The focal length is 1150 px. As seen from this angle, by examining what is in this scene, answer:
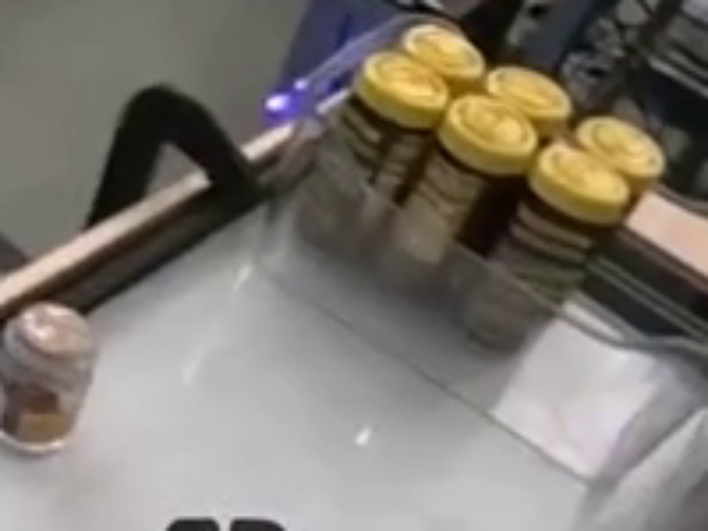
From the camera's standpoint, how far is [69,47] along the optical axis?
246.5 cm

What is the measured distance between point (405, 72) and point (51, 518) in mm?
306

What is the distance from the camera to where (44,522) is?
459 mm

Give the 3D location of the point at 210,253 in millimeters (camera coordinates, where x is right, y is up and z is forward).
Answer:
(-82, 7, 641)

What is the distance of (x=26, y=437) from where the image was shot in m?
0.479

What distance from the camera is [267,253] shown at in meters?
0.658

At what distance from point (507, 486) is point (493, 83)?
0.721ft

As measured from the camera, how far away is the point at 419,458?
1.892 feet

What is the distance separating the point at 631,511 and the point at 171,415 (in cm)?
24.0

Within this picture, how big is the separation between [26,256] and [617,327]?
4.469 ft

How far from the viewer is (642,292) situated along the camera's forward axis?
0.752m

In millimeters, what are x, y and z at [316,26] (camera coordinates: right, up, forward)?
(-72, 394, 1974)

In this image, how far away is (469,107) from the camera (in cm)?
62.5

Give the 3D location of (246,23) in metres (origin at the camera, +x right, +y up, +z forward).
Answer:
(-0.272, 0.581, 2.832)

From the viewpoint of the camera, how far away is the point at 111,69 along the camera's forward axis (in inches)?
96.50

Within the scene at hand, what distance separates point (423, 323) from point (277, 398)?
0.378 feet

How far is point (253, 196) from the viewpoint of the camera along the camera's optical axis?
67.2cm

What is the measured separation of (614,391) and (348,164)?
197mm
